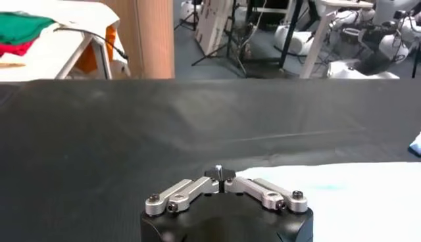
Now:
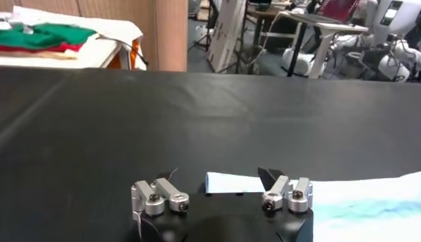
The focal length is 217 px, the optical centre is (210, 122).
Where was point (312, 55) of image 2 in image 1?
[308, 34]
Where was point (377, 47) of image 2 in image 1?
[383, 26]
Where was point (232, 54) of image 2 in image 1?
[222, 34]
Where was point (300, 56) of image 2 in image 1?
[294, 35]
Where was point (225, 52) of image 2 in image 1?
[215, 32]
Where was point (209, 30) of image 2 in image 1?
[196, 6]
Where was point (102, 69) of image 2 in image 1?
[59, 80]
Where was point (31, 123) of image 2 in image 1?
out of view
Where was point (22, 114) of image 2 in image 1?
out of view
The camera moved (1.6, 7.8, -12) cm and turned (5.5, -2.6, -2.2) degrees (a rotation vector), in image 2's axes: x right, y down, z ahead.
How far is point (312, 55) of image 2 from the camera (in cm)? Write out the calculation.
Same point in image 1: (308, 34)
Lens distortion: small
Corrected for the turn = (308, 34) rotated by (-5.5, 2.6, 2.2) degrees = (320, 60)
Shift in x = 320 - 312 = 8 px, too small to triangulate
Depth by eye ~ 272.5 cm
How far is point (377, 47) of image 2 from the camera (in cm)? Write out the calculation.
Same point in image 1: (383, 26)
Lens distortion: small
Corrected for the turn = (383, 26) rotated by (-5.5, 2.6, 2.2) degrees = (396, 54)
Shift in x = 396 - 377 = 19 px
Pixels from centre = 396 - 210 = 186 px
Depth = (focal length * move right - pixels from centre * move ahead) / shift = (217 * 1.6 - 186 * (-12)) / 19 = (347.2 - (-2232)) / 19 = 2579.2 / 19 = 135.7 cm
